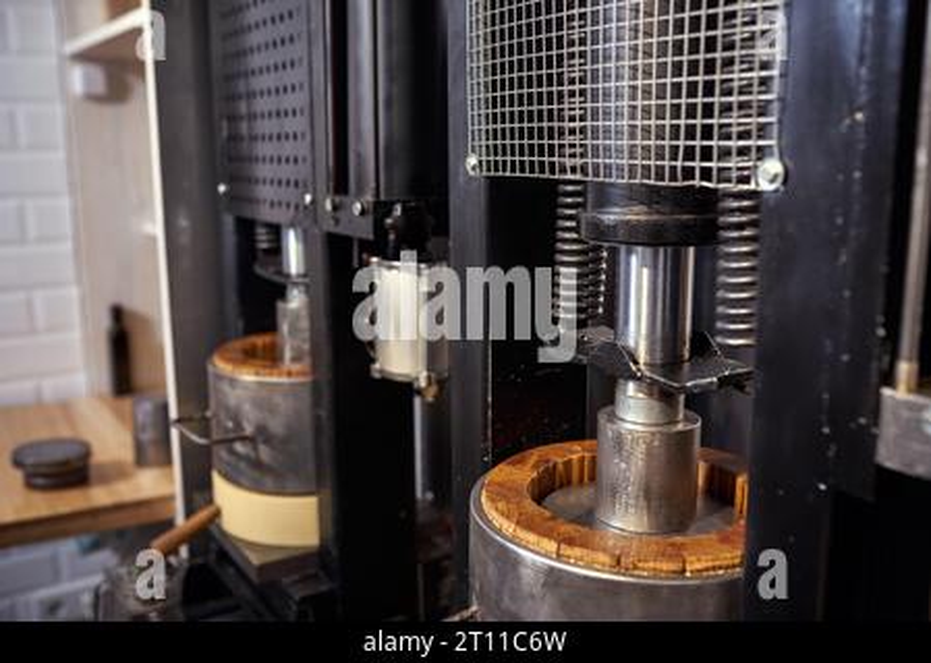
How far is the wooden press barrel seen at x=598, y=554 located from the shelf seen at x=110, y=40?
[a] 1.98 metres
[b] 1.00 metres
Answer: [a] 1.98 metres
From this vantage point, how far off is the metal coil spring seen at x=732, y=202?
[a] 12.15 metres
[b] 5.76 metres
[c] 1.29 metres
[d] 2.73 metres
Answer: [c] 1.29 metres
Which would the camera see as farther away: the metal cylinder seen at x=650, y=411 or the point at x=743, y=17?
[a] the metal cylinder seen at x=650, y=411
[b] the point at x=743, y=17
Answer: [a] the metal cylinder seen at x=650, y=411
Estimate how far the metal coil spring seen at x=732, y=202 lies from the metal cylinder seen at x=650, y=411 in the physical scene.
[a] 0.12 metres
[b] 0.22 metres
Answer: [b] 0.22 metres
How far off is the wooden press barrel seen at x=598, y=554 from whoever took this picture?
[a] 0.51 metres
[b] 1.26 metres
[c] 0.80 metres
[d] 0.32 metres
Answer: [b] 1.26 metres
